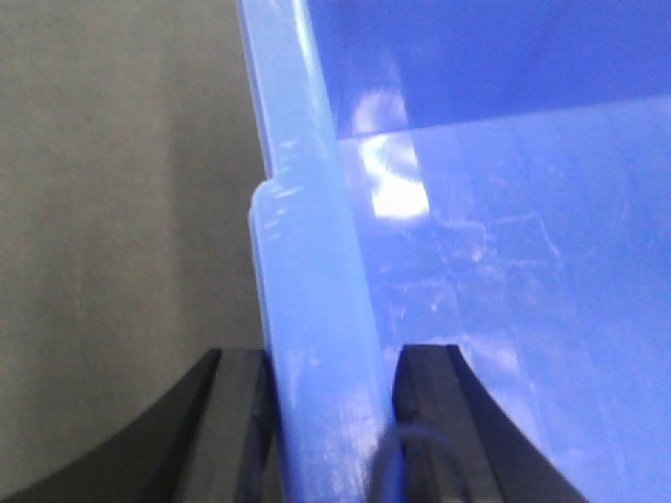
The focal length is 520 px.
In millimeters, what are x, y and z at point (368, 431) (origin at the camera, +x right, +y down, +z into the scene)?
(8, 38, 97)

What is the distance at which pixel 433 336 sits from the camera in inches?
10.71

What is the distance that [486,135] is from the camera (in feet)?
1.03

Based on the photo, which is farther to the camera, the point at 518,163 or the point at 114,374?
the point at 114,374

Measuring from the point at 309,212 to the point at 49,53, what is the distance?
54.5 cm

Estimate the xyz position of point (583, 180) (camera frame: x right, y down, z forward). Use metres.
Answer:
(0.153, -0.029, 0.306)

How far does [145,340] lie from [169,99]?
249 millimetres

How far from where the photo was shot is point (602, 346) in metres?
0.27

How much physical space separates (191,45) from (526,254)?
1.396 ft

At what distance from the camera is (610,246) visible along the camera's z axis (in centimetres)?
28.5

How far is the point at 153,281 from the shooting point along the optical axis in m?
0.44

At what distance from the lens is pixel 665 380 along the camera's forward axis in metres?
0.27

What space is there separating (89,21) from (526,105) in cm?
47.7

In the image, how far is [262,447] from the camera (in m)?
0.10

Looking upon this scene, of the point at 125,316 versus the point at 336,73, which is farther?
the point at 125,316

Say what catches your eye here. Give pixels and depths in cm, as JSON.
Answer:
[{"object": "blue bin", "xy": [524, 263], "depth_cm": 28.4}]

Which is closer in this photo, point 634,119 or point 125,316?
point 634,119

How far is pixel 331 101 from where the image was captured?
0.27m
